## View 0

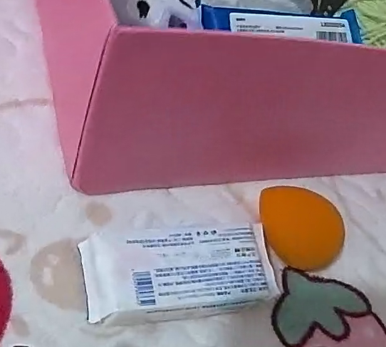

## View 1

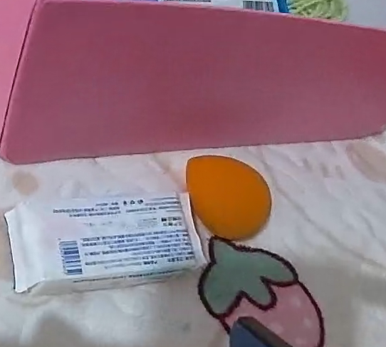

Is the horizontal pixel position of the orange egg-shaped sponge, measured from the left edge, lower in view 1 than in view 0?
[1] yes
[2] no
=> 1
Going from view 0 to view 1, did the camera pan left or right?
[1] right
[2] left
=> 1
